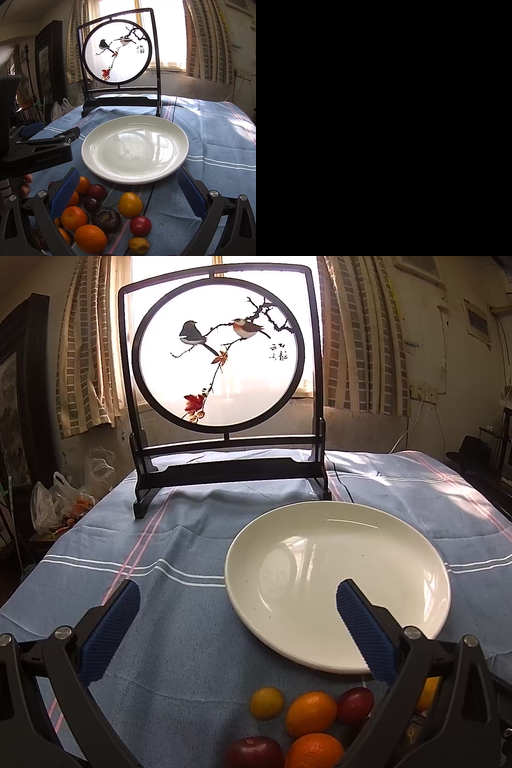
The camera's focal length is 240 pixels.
### Compute the depth of the empty white plate at [391, 555] in camera coordinates. (Unit: centimetres)
27.8 centimeters

### So which is further, the orange fruit at [311, 713] or the spot at [214, 375]?
the spot at [214, 375]

### What's the camera depth reading for the spot at [149, 528]? (Unit: centimetres)
36.2 centimeters

### What depth does the camera see the spot at [166, 374] at? (Unit: centimetres)
34.4 centimeters

### closer to camera: the spot at [258, 466] or the spot at [281, 635]?
the spot at [281, 635]

